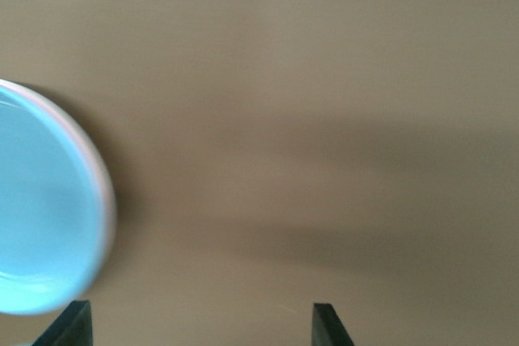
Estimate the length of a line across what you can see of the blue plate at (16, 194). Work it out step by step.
Actual span ≈ 18.8 cm
Opposite edges: (16, 84), (16, 313)
Span in the image = 313 − 84 = 229 px
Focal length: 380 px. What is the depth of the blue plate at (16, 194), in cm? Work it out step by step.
Depth = focal length × actual span / span in the image = 380 × 18.8 / 229 = 31.2 cm
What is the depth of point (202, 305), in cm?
34.0
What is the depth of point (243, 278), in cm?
32.7
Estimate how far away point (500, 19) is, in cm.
24.9
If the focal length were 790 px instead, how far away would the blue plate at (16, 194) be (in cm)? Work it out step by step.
Depth = focal length × actual span / span in the image = 790 × 18.8 / 229 = 64.9 cm
